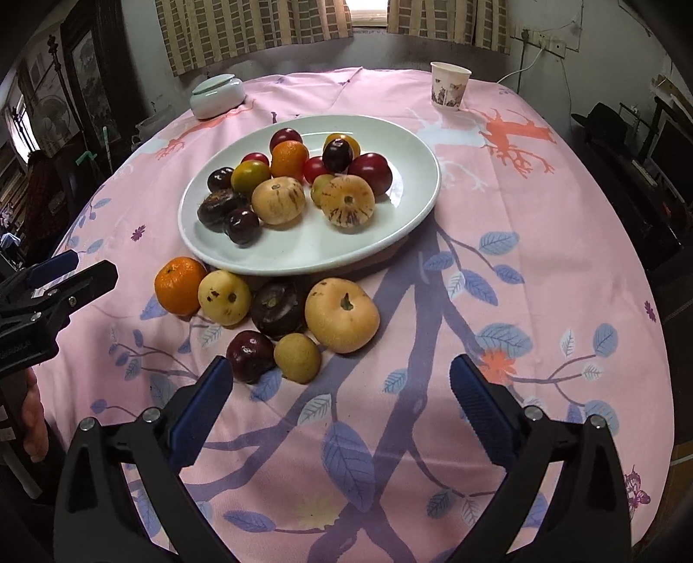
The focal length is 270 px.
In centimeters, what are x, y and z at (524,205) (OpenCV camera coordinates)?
(18.9, -8.1, 22.2)

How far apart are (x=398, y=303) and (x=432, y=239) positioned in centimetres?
6.9

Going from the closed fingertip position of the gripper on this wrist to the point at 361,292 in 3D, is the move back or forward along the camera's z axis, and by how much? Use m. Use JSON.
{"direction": "forward", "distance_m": 0.036}

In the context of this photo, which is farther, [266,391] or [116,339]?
[116,339]

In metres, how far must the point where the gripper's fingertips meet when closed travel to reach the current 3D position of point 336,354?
0.04

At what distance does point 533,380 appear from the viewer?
0.437ft

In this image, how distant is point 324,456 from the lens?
0.427ft

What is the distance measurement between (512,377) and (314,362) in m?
0.13

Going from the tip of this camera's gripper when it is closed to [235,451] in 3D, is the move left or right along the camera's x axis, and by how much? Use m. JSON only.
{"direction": "left", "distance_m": 0.067}

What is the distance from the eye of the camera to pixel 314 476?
12.2 centimetres

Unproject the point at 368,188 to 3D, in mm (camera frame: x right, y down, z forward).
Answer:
(20, -73, 197)

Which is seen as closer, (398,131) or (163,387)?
(163,387)

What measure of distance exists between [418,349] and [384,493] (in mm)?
93

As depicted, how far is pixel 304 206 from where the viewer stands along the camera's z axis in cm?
22.1

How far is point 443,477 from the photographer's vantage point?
0.11 meters

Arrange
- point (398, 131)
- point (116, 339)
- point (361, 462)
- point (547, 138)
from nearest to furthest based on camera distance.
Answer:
point (361, 462)
point (116, 339)
point (398, 131)
point (547, 138)

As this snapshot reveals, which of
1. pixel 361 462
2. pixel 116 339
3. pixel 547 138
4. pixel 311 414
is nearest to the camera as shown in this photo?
pixel 361 462

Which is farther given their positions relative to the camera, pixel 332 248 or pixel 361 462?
pixel 332 248

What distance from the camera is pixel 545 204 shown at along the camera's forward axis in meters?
0.22

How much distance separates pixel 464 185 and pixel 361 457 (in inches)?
10.32

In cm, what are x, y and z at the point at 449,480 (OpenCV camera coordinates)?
(6.1, 11.2, 11.2)

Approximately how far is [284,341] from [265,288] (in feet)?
0.14

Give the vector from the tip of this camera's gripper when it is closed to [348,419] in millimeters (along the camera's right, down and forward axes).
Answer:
(2, 43, 14)

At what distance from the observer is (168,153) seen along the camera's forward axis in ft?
1.29

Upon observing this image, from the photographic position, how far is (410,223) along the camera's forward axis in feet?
0.58

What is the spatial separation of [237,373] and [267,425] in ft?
0.12

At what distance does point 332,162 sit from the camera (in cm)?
21.8
